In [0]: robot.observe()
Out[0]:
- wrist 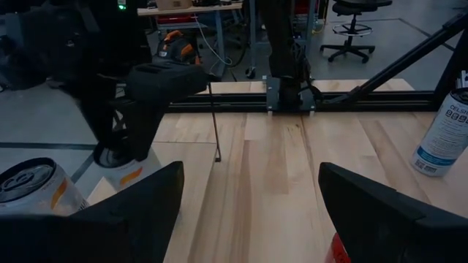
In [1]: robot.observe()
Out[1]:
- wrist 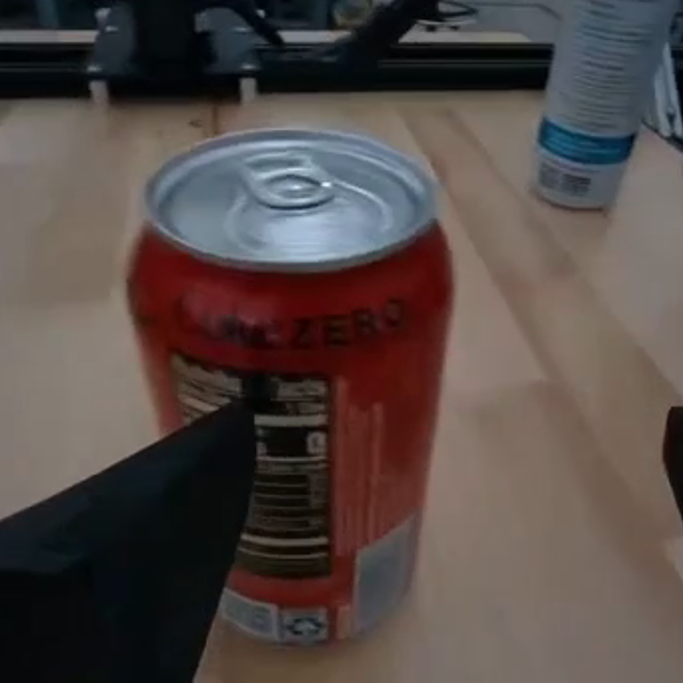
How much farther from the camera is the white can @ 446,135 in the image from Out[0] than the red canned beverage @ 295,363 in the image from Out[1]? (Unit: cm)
26.5cm.
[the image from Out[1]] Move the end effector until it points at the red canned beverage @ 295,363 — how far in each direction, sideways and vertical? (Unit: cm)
Left by 3.0cm and up by 1.3cm.
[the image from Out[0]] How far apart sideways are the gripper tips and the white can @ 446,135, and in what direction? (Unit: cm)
Right by 32.4cm.
